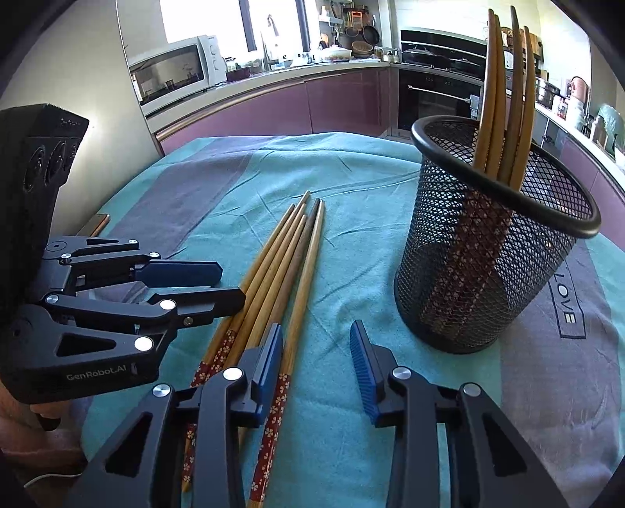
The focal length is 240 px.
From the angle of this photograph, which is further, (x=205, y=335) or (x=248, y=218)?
(x=248, y=218)

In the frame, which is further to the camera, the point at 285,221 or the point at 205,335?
the point at 285,221

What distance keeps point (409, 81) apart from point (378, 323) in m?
2.362

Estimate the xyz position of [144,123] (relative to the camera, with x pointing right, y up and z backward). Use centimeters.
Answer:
(-36.9, 31.9, -34.8)

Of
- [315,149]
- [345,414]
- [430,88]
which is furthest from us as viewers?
[430,88]

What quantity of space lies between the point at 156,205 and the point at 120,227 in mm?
62

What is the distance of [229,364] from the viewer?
0.375 feet

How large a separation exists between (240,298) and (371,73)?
1.999 meters

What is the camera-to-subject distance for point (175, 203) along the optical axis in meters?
0.235

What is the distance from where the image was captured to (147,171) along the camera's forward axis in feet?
1.089

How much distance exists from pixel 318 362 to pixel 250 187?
18.6 centimetres

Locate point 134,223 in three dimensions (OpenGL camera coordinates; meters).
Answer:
(-0.220, 0.058, -0.229)

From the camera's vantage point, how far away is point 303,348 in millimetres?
124

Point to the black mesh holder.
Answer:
[496,242]

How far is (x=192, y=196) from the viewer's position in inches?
9.33

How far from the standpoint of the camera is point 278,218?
0.635 feet

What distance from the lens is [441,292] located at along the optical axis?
9.4 centimetres

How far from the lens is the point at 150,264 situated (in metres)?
0.120
